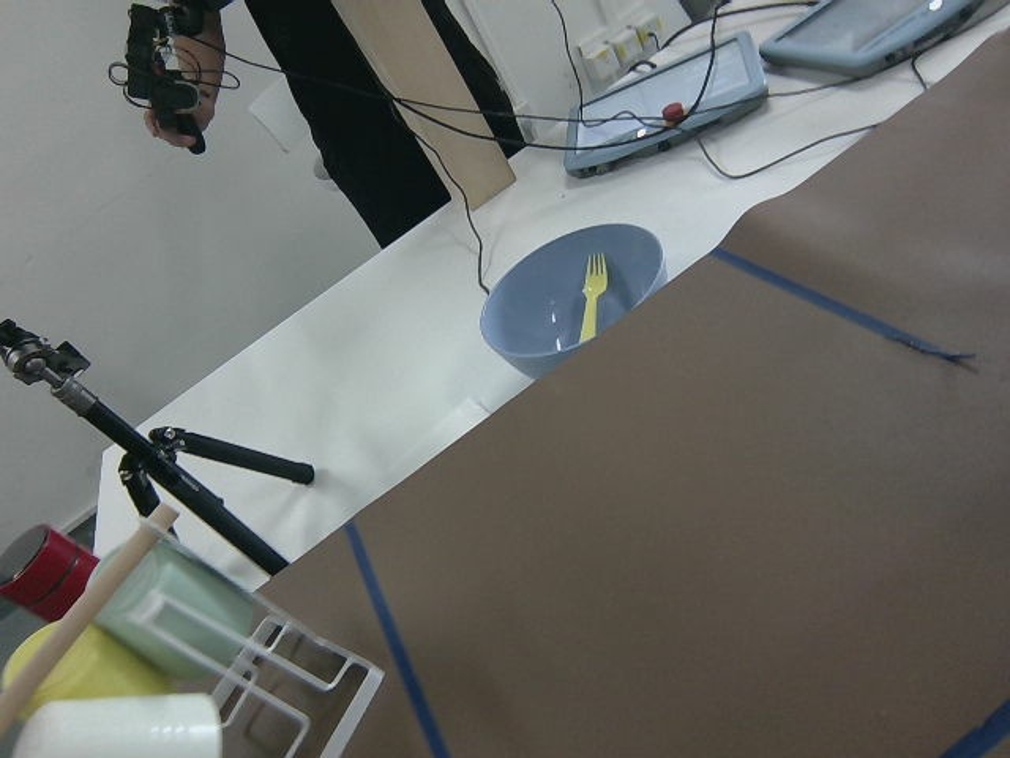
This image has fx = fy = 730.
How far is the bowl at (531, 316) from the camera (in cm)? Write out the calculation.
Physical span: about 19.2 cm
Edge pixels: (492, 347), (648, 232)
Span in pixels = sqrt((648 - 492)^2 + (347 - 232)^2) = 194 px
Depth = focal length * physical span / span in pixels = 730 * 19.2 / 194 = 72.2 cm
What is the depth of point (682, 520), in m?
0.468
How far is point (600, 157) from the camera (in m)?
1.041
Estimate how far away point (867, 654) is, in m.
0.364
